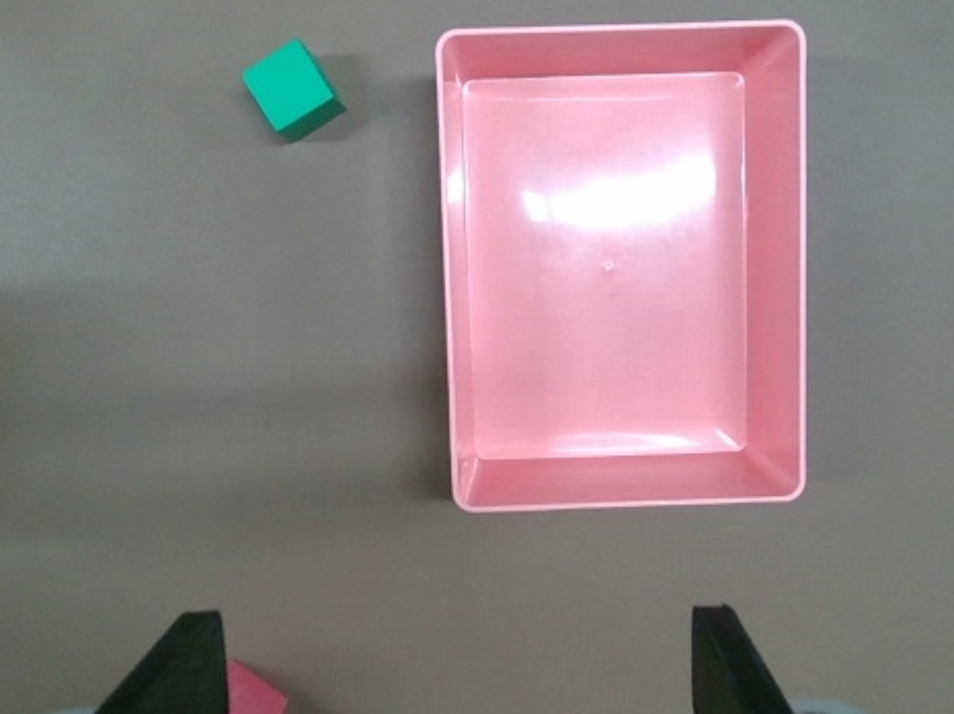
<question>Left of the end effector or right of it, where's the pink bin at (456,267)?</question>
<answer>Left</answer>
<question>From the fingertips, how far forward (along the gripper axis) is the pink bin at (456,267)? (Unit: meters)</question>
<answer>~0.43 m</answer>
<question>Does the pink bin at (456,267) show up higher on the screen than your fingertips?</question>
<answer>Yes</answer>
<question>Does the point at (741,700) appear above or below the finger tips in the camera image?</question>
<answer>Below</answer>
